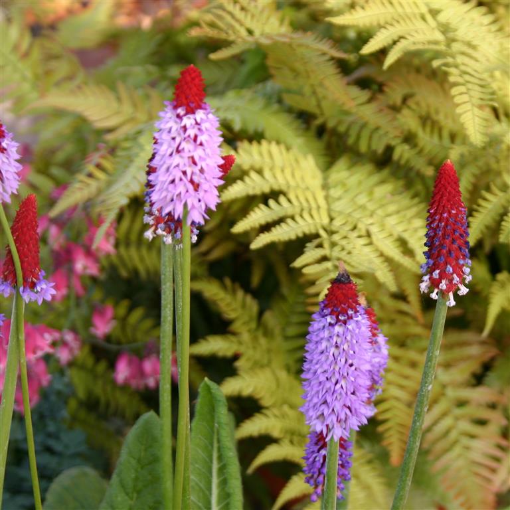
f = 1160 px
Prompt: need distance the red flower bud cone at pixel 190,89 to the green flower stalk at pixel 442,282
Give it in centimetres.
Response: 14.2

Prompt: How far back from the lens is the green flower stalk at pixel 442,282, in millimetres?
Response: 522

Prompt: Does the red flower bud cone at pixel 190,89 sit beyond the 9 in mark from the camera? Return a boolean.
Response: True

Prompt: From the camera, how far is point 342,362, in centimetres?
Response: 51.2

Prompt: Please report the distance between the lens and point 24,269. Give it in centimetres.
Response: 52.7

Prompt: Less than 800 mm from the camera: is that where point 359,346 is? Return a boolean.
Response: True

